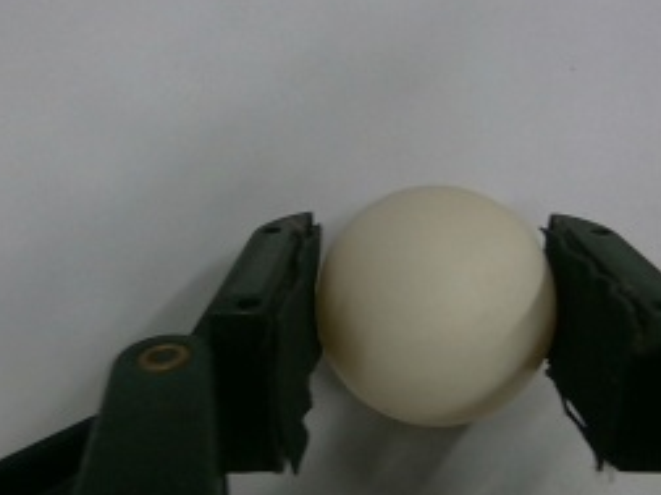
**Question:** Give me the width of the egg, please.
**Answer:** 3.5 cm

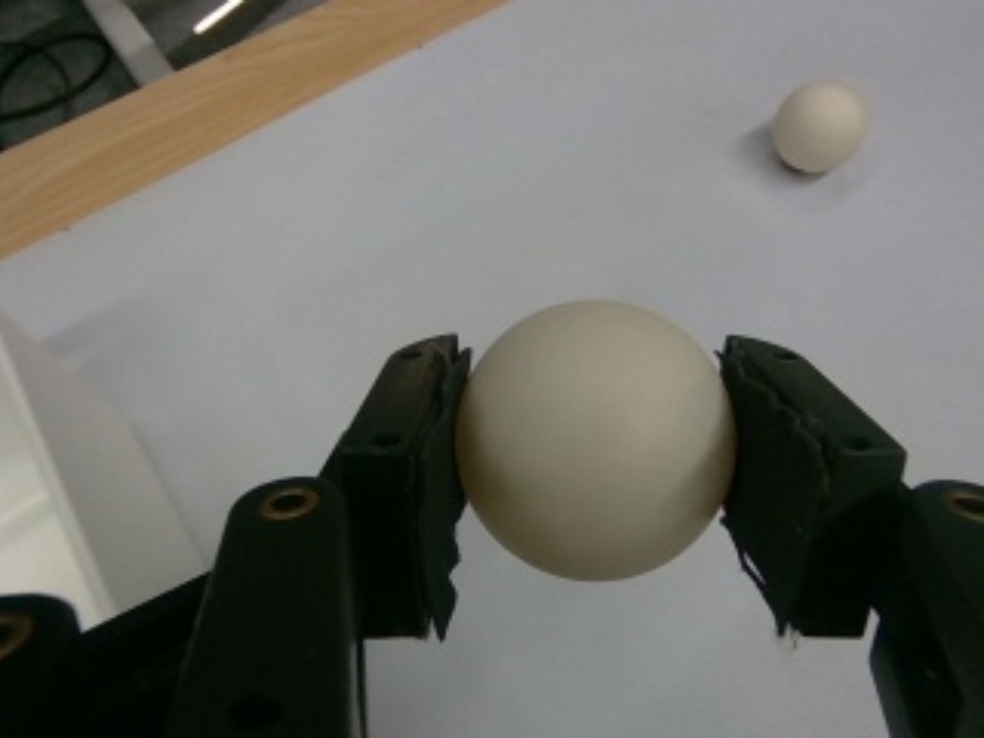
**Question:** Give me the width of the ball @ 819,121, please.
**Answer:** 3.9 cm

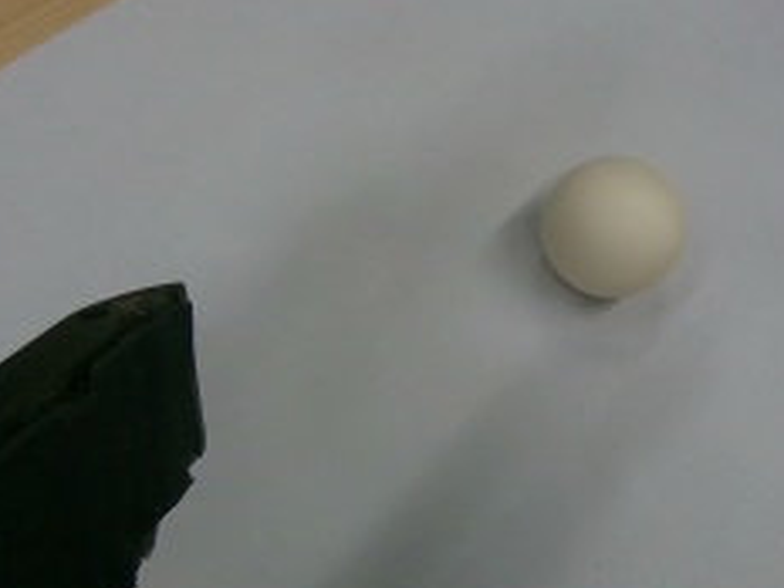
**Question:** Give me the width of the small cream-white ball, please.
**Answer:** 3.9 cm

